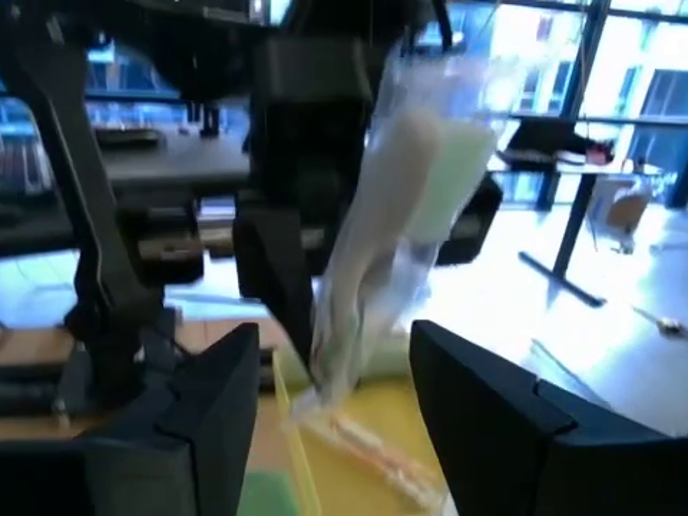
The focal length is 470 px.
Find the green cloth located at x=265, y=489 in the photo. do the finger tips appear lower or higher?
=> higher
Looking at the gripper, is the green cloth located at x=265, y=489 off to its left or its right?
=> left
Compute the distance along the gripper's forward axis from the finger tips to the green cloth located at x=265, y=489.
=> 9 inches
